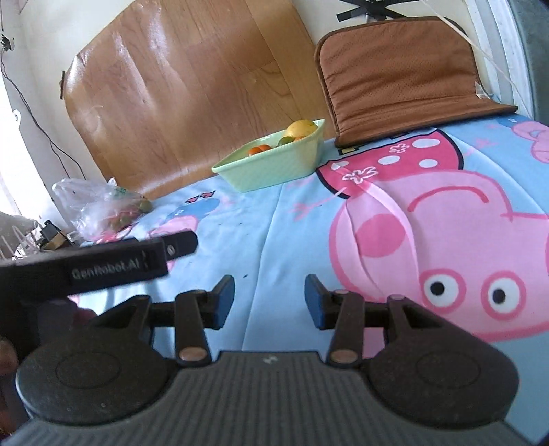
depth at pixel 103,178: 75.7 cm
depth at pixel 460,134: 26.3 cm
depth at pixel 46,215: 70.3 cm
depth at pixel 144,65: 51.3 cm
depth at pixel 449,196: 18.2 cm
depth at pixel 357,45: 40.9 cm
